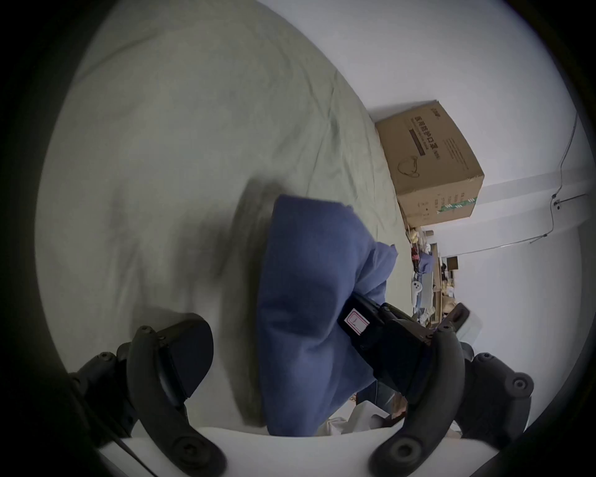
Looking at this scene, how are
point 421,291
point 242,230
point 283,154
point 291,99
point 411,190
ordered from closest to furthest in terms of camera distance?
point 242,230
point 283,154
point 291,99
point 411,190
point 421,291

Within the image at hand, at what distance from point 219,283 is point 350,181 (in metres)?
0.24

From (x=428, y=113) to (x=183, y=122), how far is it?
4.060 ft

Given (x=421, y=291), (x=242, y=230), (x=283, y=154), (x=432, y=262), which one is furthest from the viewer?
(x=432, y=262)

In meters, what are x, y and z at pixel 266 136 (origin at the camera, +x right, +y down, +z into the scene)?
(-0.028, -0.089, 0.135)

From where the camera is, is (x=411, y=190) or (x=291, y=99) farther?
(x=411, y=190)

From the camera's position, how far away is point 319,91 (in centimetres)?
26.5

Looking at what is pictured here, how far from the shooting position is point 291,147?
16.0cm

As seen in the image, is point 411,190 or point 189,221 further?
point 411,190

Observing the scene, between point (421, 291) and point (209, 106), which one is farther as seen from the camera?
point (421, 291)

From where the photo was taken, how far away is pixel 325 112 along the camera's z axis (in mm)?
251

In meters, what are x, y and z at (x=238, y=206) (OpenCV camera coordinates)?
(-0.039, -0.021, 0.107)

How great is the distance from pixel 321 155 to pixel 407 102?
1.10m

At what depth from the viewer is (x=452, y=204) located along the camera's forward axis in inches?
28.56

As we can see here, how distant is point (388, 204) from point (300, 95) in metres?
0.43

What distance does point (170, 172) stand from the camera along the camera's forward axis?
0.243ft

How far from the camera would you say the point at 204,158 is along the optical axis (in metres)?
0.09

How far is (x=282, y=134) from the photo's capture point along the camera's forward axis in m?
0.15

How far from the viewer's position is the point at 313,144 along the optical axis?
0.20 meters

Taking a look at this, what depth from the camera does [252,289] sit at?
10.6cm

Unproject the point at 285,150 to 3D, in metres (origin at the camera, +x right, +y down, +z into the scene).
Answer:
(-0.013, -0.083, 0.151)

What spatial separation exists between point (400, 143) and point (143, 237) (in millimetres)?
1108
